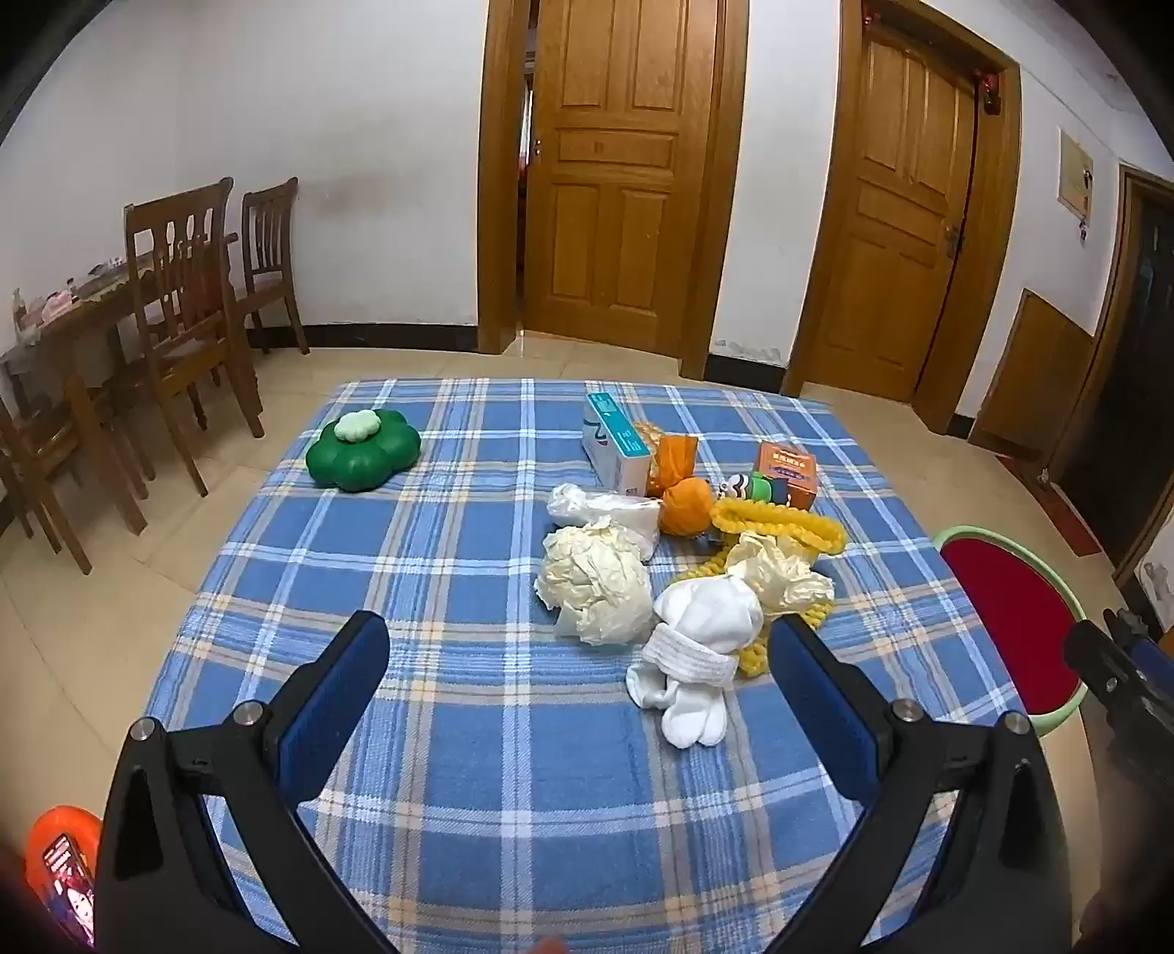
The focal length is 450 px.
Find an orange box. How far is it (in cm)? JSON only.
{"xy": [780, 461], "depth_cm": 29.9}
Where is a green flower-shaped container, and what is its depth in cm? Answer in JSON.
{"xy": [365, 465], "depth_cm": 30.7}
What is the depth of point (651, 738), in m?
0.188
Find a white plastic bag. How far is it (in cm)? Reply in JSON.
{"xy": [572, 505], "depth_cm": 27.6}
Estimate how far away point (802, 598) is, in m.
0.194
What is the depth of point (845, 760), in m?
0.061
